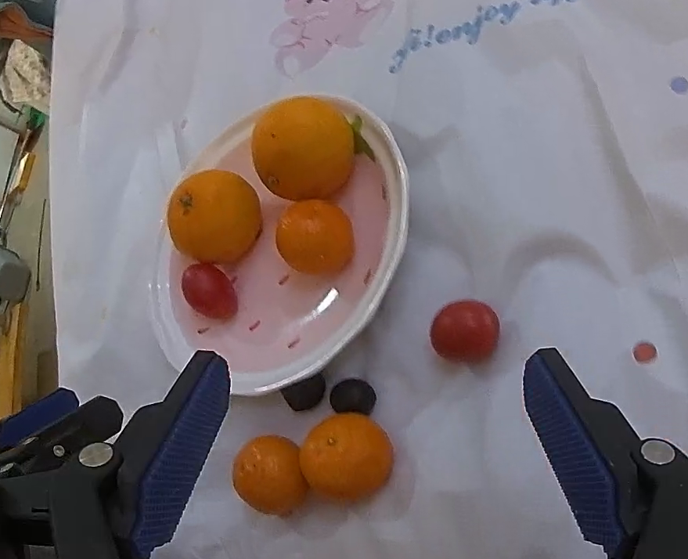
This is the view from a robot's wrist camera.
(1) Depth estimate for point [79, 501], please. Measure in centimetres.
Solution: around 6.6 cm
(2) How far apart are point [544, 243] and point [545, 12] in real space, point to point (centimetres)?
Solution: around 14.5 cm
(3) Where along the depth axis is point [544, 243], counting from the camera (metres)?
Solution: around 0.209 m
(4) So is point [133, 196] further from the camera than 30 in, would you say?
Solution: no
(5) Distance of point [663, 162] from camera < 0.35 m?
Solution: yes
